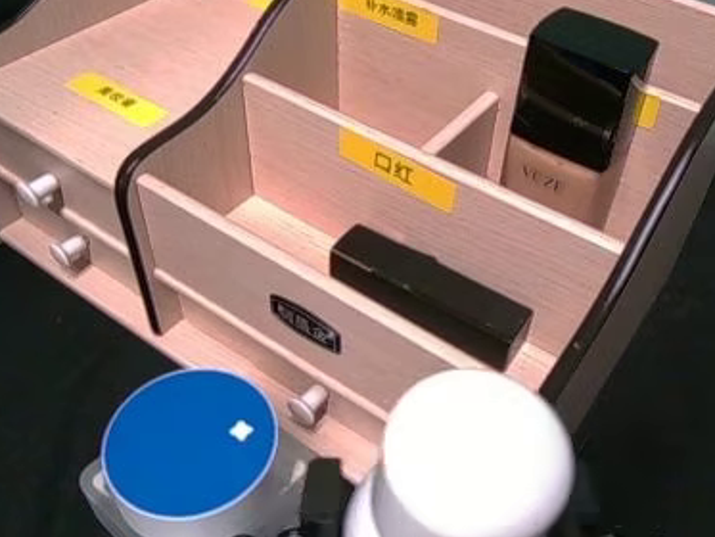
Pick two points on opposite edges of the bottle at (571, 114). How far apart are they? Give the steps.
Actual size ≈ 3.9 cm
Edge pixels: (518, 99), (630, 131)
Size in the image = √((630 - 518)² + (131 - 99)²) = 116 px
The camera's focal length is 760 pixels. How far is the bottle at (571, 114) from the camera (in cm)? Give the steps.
Distance from the camera = focal length × actual size / size in the image = 760 × 3.9 / 116 = 25.6 cm
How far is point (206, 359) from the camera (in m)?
0.316
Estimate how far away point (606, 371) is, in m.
0.303
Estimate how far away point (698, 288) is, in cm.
36.9
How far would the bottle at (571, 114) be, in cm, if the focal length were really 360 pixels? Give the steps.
Distance from the camera = focal length × actual size / size in the image = 360 × 3.9 / 116 = 12.1 cm
